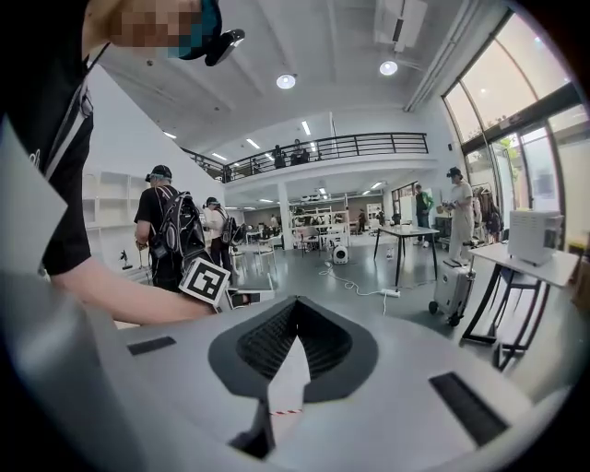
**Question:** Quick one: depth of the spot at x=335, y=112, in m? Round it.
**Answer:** It's 4.28 metres away.

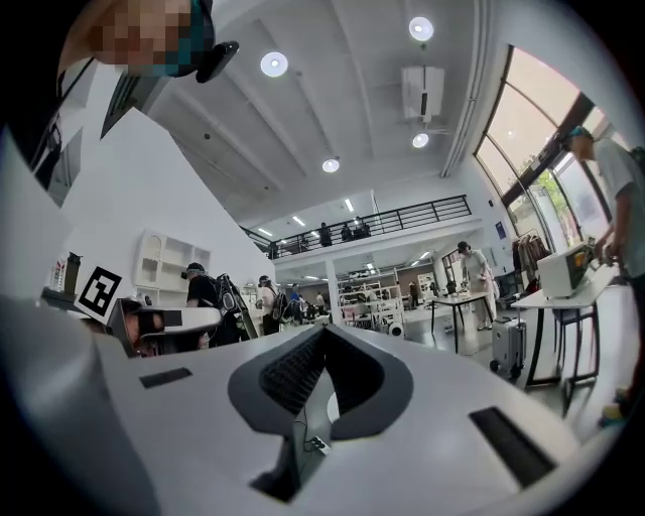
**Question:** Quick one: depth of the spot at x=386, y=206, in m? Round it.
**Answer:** It's 5.41 metres away.

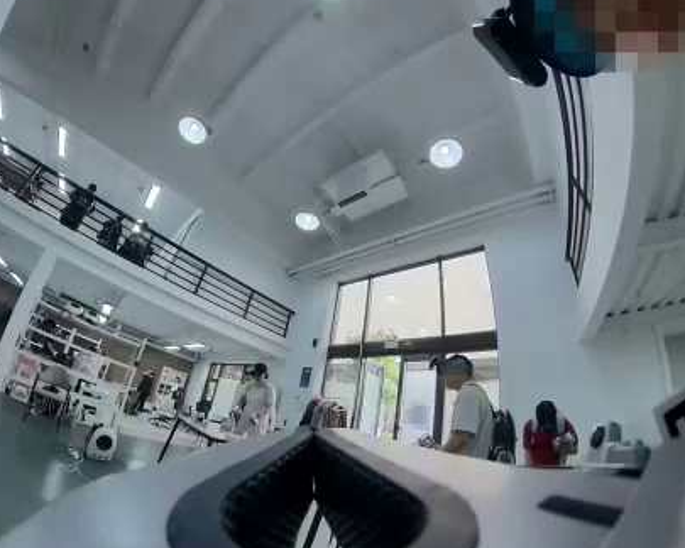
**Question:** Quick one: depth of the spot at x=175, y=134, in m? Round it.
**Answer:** It's 4.60 metres away.

